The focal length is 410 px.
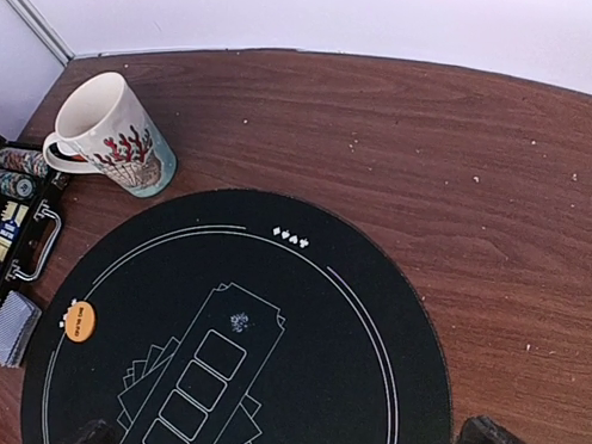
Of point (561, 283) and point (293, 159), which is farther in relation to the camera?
point (293, 159)

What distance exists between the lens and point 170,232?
0.443 metres

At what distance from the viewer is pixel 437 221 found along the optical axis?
0.375 meters

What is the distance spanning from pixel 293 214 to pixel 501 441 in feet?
1.142

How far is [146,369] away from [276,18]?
0.463m

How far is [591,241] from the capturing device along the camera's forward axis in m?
0.324

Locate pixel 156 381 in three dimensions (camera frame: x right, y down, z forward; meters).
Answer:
(-0.138, 0.159, 0.367)

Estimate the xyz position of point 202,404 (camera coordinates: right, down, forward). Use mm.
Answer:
(-87, 171, 348)

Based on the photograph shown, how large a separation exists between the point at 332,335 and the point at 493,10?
38.2cm

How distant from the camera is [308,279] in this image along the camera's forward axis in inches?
14.91

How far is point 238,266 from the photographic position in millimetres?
403

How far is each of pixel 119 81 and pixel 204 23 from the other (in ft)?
0.769

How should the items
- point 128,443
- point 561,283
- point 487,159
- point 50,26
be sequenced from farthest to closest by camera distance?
point 50,26 → point 487,159 → point 128,443 → point 561,283

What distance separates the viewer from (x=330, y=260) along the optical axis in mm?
382

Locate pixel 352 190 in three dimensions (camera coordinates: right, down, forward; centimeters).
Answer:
(5.8, -3.2, 41.3)

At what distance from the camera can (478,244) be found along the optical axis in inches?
13.97

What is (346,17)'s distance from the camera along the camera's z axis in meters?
0.462

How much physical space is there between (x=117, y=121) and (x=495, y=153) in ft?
1.280

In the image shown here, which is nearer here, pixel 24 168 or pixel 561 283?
pixel 561 283

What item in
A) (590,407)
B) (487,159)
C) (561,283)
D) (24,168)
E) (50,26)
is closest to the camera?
(590,407)

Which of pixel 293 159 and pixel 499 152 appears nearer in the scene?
pixel 499 152

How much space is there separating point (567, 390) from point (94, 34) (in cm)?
88.3

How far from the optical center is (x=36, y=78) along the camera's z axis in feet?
2.314
